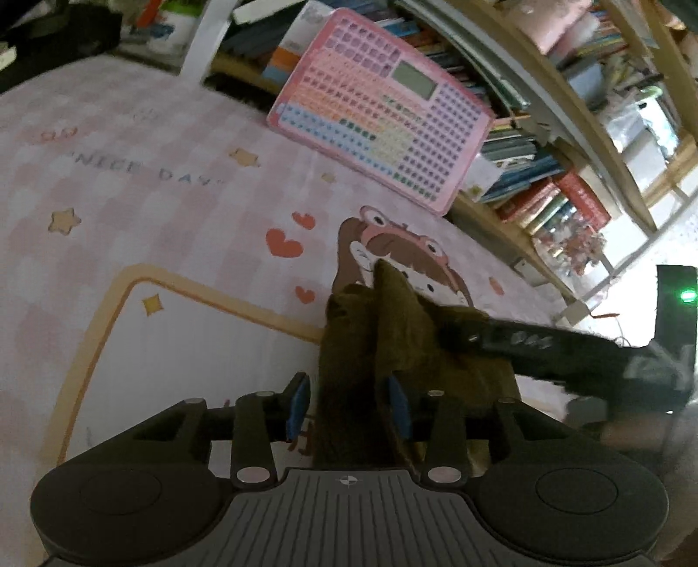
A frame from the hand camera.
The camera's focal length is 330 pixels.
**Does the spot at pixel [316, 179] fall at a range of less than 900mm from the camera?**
yep

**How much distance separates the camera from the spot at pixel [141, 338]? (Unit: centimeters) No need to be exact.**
15cm

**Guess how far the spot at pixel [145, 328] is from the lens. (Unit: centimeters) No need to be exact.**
16cm

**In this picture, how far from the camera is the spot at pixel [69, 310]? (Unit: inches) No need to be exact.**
5in

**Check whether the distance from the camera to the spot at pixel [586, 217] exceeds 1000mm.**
nope

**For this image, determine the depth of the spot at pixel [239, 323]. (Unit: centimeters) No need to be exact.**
20cm

